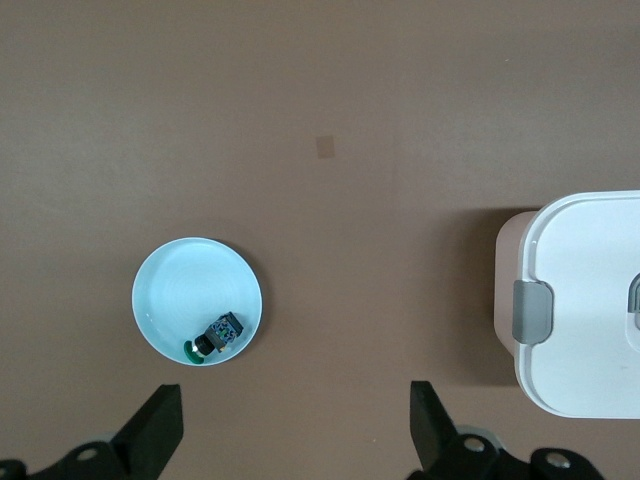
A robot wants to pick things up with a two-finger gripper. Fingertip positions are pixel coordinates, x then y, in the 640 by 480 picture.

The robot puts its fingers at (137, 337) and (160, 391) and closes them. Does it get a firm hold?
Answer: No

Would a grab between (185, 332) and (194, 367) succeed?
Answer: Yes

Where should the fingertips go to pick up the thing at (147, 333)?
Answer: [[210, 314], [242, 356]]

